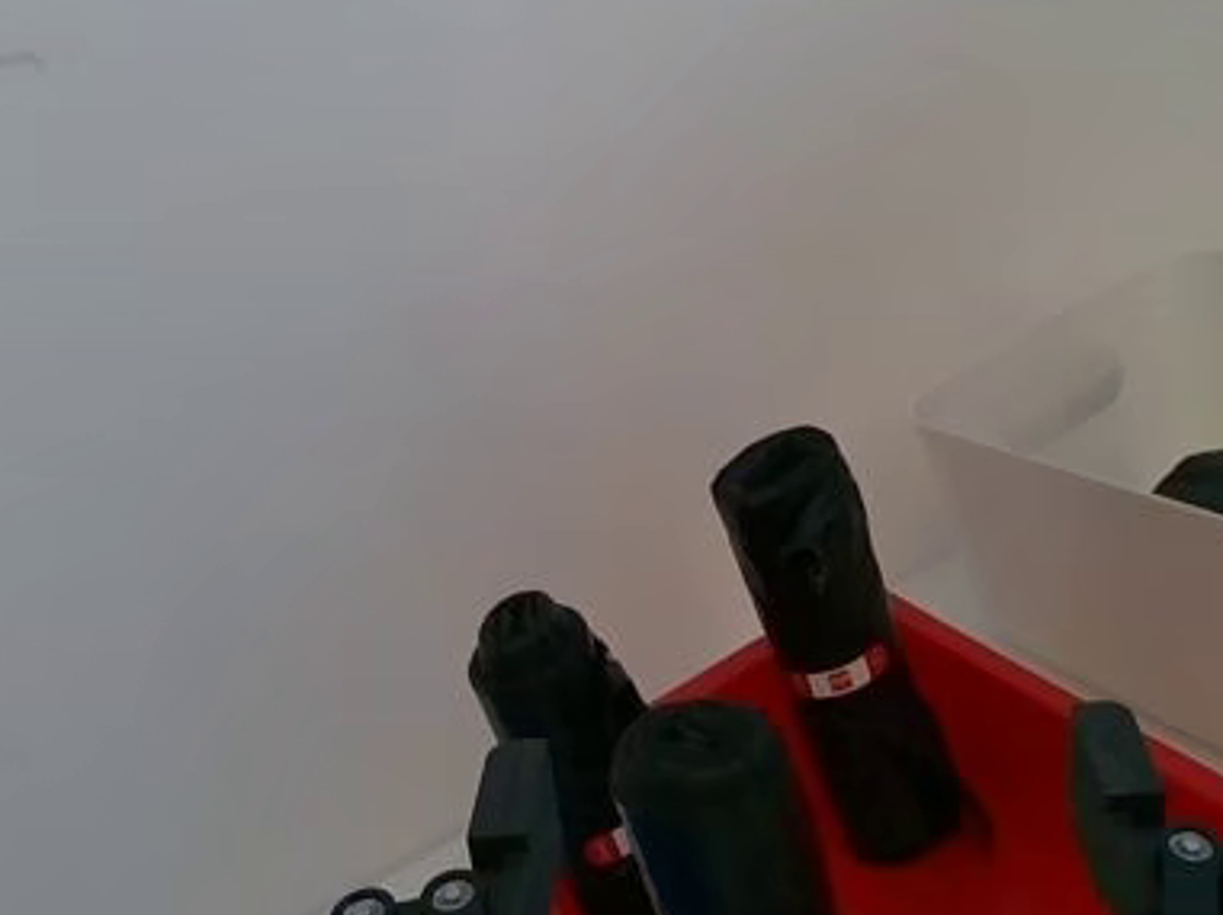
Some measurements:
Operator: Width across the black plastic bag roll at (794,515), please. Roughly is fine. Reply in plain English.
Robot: Edge to edge, the black plastic bag roll at (794,515) spans 37 mm.
